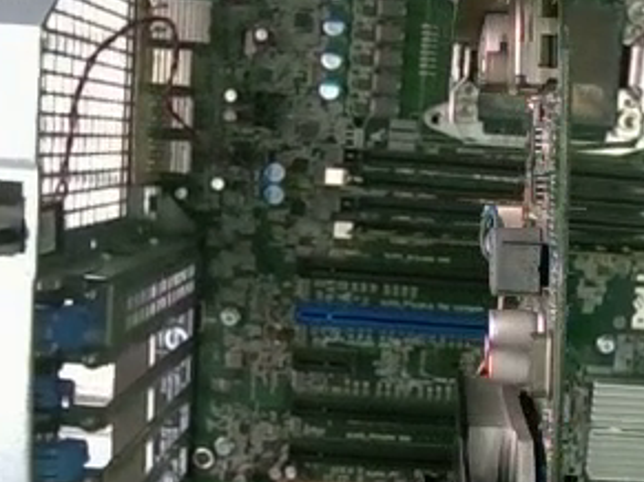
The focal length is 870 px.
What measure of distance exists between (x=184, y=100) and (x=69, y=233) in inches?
3.55

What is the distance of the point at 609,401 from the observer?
1.205 ft

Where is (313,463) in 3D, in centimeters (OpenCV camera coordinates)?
(-0.3, 9.8, 39.0)

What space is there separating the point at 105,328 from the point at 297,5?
164 millimetres

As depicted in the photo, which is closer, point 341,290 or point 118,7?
point 118,7

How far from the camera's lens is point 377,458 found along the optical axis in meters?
0.387

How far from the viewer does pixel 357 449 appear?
0.388 m

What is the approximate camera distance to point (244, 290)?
1.275 ft

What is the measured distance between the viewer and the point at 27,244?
0.240 metres

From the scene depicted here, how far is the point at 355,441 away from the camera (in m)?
0.388

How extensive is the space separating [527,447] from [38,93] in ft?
0.531

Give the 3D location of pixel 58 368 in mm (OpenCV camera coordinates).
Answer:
(-80, 39, 284)

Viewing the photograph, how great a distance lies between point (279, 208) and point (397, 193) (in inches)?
2.00

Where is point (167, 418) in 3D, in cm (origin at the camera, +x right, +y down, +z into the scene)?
(-6.0, 7.1, 36.0)

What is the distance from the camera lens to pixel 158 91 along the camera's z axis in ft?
1.198

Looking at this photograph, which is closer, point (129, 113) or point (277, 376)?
point (129, 113)

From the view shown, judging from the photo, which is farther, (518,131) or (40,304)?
(518,131)

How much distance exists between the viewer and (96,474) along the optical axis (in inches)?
11.41

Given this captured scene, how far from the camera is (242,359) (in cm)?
39.0

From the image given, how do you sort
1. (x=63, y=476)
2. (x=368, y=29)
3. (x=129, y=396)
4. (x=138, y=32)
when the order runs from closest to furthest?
(x=63, y=476) → (x=129, y=396) → (x=138, y=32) → (x=368, y=29)

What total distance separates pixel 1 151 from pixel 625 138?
0.242 metres

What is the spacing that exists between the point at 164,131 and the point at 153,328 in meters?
0.085

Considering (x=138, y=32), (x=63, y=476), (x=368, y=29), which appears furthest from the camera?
(x=368, y=29)
